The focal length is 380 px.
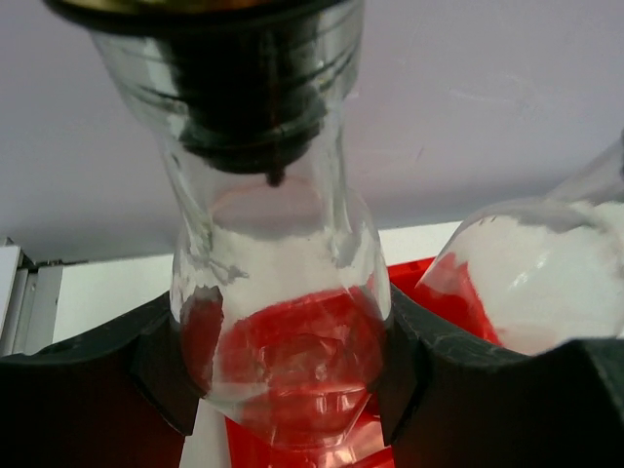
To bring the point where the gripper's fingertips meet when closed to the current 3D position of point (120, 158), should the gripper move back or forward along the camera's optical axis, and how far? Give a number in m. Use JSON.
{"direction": "forward", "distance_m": 0.137}

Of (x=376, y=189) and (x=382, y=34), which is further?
(x=376, y=189)

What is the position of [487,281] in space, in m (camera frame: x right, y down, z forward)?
(0.073, 0.017, 0.152)

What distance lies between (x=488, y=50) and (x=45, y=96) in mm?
301

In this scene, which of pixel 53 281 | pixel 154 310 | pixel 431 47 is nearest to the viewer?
pixel 154 310

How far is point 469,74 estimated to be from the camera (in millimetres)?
288

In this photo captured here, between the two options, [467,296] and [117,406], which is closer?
[117,406]

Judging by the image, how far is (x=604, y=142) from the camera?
397 mm

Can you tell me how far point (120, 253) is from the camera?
0.38 meters

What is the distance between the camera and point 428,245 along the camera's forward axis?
1.233 feet

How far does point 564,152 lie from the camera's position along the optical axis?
1.301 feet

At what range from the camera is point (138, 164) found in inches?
11.58

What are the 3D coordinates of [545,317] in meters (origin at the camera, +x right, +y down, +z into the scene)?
(0.088, 0.029, 0.138)

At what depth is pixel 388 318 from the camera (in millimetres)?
100

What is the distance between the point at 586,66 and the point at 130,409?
1.280 ft

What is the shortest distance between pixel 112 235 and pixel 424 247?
11.71 inches

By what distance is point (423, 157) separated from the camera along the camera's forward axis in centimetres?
35.7

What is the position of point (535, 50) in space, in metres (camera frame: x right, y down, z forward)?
(0.172, -0.140, 0.282)

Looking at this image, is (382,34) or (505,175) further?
(505,175)

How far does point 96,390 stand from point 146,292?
28.1 cm

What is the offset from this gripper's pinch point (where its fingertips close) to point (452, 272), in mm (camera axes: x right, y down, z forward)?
(70, -2, 17)

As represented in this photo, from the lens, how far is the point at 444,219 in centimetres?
42.5

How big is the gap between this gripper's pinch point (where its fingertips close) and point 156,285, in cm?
21.4

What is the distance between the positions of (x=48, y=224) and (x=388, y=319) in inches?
13.22

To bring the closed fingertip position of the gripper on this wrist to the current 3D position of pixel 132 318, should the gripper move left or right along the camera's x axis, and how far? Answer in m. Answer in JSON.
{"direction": "left", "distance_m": 0.038}

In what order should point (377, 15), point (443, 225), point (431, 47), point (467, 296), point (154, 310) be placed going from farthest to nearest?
1. point (443, 225)
2. point (431, 47)
3. point (377, 15)
4. point (467, 296)
5. point (154, 310)

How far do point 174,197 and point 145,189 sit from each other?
24mm
